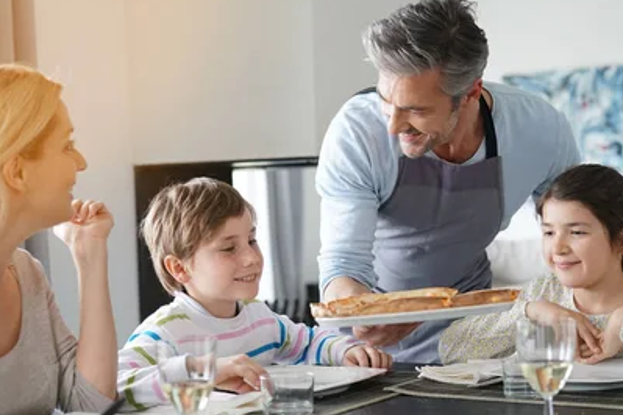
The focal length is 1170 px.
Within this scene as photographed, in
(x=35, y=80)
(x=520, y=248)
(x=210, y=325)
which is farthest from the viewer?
(x=520, y=248)

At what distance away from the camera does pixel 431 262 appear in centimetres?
277

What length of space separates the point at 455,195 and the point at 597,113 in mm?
5458

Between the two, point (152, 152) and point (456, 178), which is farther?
point (152, 152)

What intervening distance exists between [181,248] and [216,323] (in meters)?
0.19

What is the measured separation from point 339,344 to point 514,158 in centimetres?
68

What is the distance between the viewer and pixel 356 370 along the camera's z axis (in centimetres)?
215

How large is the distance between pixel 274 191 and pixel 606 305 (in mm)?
1603

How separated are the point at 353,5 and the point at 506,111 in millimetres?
1184

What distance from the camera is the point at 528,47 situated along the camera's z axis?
8.24 metres

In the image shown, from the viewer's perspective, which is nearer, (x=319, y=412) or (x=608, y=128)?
(x=319, y=412)

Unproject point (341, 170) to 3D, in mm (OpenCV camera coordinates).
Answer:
(67, -83, 2653)

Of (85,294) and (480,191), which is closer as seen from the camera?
(85,294)

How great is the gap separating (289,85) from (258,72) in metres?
0.12

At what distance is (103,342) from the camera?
1958mm

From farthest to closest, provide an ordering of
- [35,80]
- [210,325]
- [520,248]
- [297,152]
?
[520,248] > [297,152] > [210,325] > [35,80]

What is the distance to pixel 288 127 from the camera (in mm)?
3788

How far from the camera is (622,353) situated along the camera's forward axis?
2.21m

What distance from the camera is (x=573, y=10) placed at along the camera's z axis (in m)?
8.04

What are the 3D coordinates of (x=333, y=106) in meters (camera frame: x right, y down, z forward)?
(0.07, -0.32, 3.79)

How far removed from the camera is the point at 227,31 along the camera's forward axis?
152 inches

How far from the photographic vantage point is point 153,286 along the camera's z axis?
3954mm

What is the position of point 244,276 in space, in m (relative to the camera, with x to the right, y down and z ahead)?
(-0.14, 0.15, 2.45)
